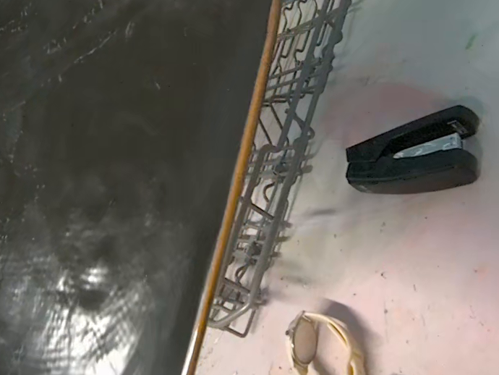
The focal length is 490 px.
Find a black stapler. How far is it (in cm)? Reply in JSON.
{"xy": [413, 158], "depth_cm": 36.2}
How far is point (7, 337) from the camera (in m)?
0.212
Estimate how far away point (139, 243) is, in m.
0.174
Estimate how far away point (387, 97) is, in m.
0.450
